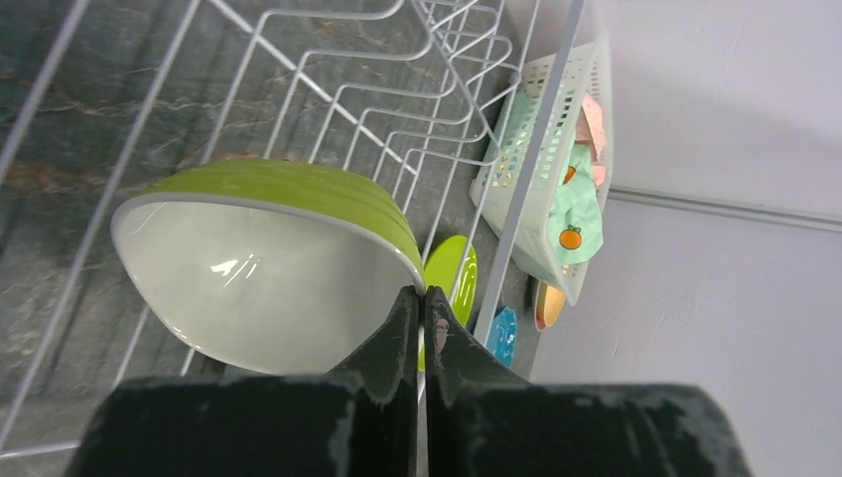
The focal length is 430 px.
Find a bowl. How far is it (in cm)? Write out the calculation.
Position in the image: (267, 248)
Edges: (166, 324), (379, 187)
Apparent size = √((379 − 166)² + (324 − 187)²) = 253 px
True size ≈ 9.9 cm
Distance from the camera = focal length × true size / apparent size = 430 × 9.9 / 253 = 16.8 cm
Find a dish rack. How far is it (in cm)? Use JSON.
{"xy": [395, 146], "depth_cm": 36.0}
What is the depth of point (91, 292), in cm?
18.7
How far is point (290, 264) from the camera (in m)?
0.19
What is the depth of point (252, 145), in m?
0.24
